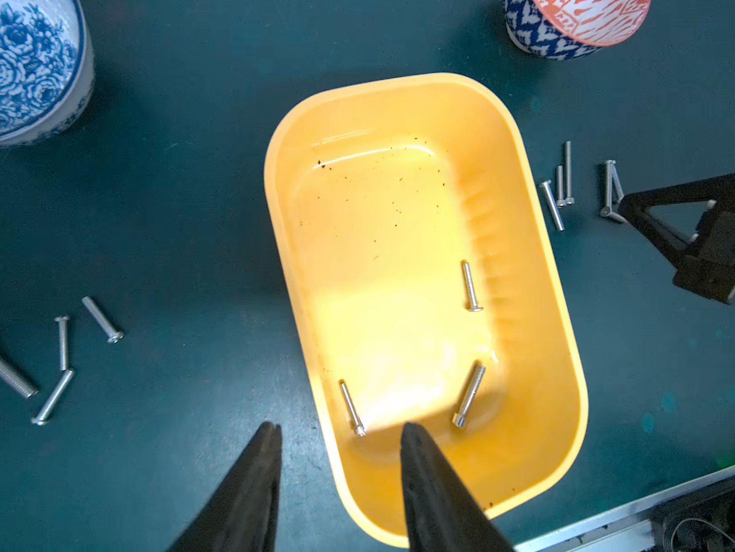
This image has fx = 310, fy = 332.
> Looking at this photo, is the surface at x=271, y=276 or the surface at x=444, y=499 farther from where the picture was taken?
The farther one is the surface at x=271, y=276.
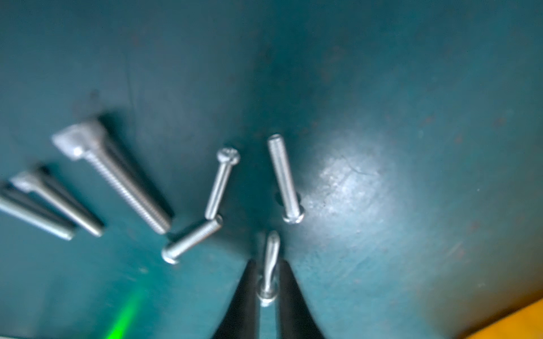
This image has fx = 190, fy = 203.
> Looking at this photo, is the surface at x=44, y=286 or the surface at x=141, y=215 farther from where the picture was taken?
The farther one is the surface at x=44, y=286.
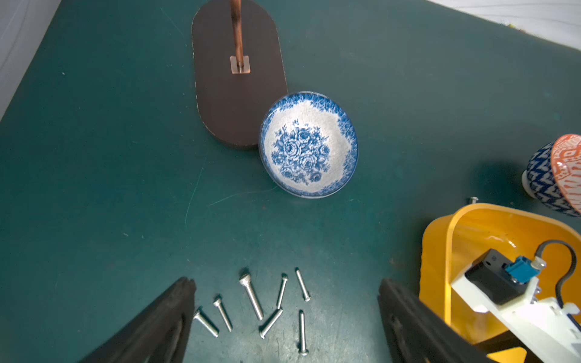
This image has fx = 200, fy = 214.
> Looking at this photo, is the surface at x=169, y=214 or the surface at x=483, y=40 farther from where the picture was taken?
The farther one is the surface at x=483, y=40.
